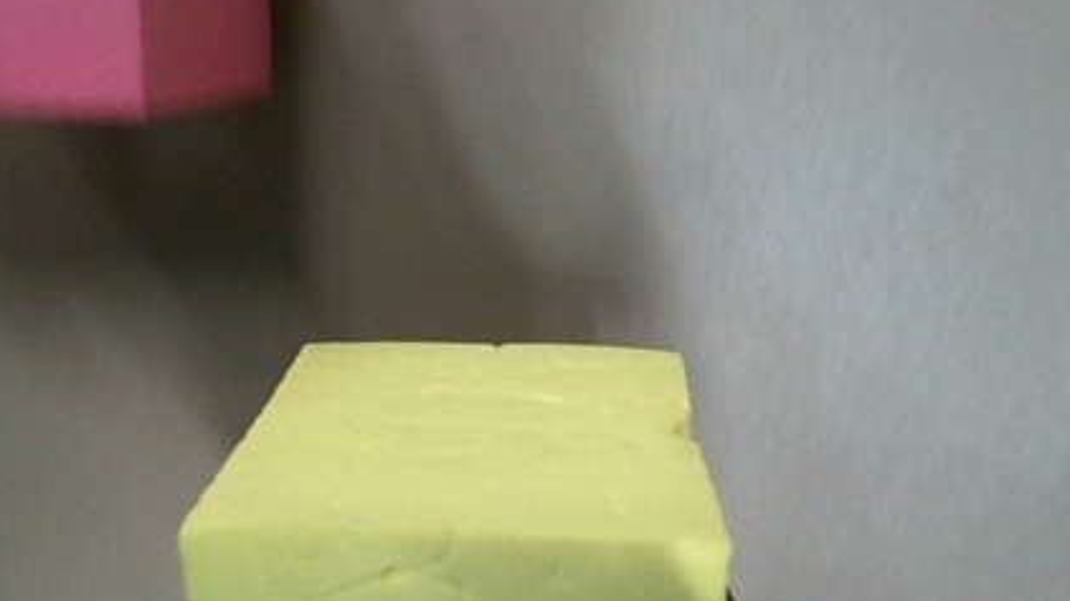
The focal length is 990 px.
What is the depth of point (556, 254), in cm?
19.5
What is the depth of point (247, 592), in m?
0.104
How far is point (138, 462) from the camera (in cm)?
20.4
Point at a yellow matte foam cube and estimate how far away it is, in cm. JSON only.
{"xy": [455, 556], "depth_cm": 10.2}
